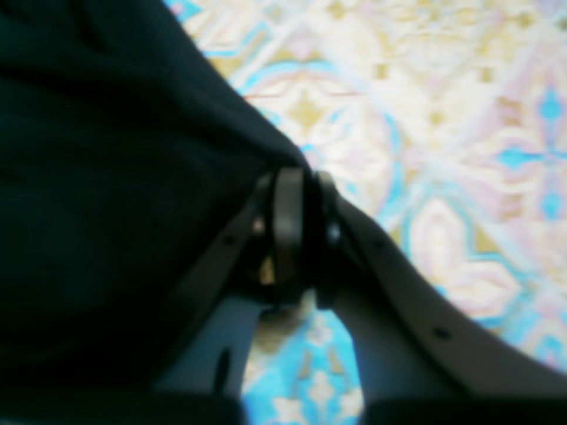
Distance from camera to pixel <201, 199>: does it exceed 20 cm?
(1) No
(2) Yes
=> 1
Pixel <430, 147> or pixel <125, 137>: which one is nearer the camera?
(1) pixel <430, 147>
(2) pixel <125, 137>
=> 2
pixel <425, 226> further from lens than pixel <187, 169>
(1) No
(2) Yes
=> 2
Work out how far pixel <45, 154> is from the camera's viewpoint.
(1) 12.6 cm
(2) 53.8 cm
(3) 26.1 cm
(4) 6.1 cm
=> 1
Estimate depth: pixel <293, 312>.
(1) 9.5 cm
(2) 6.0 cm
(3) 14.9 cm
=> 3
